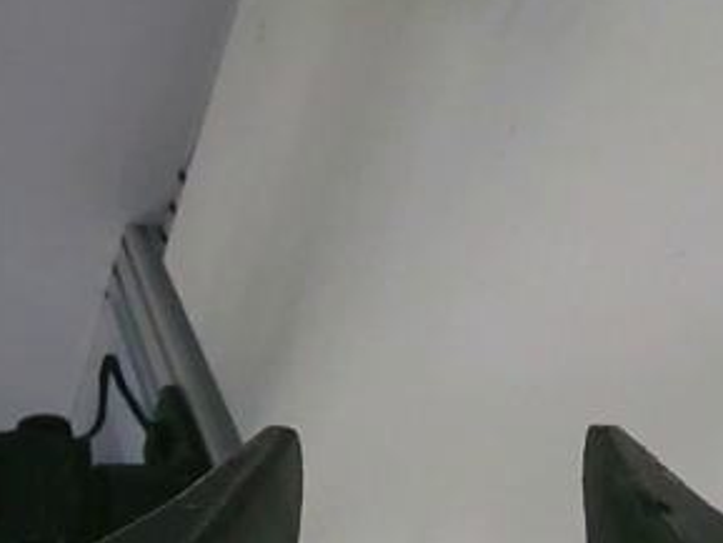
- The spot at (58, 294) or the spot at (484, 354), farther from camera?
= spot at (58, 294)
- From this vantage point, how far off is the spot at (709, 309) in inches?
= 11.9
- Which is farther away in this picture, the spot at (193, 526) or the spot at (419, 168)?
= spot at (419, 168)
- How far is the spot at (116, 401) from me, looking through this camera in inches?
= 33.1
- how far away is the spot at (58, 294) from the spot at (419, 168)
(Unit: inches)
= 21.2
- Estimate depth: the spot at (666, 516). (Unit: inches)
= 4.0
